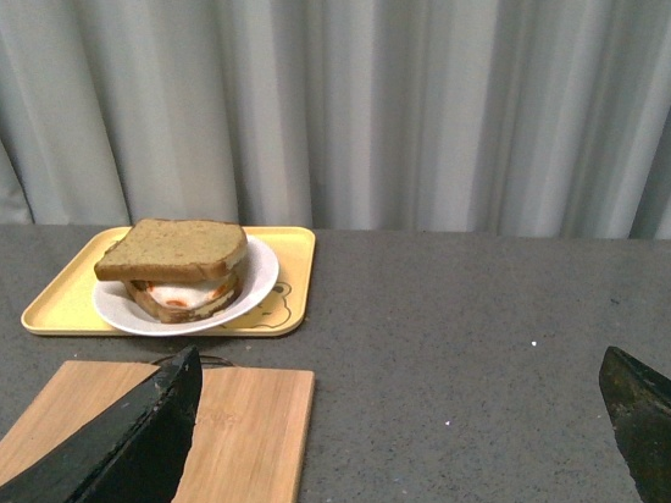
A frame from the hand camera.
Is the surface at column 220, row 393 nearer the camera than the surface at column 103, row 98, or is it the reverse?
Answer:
the surface at column 220, row 393
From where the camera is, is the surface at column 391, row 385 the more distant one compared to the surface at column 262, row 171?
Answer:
no
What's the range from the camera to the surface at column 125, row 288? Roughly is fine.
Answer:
55 cm
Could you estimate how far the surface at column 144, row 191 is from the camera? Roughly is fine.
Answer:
71 cm
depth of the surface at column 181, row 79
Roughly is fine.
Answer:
61 cm
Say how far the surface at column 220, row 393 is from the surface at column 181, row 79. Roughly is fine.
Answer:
40 cm
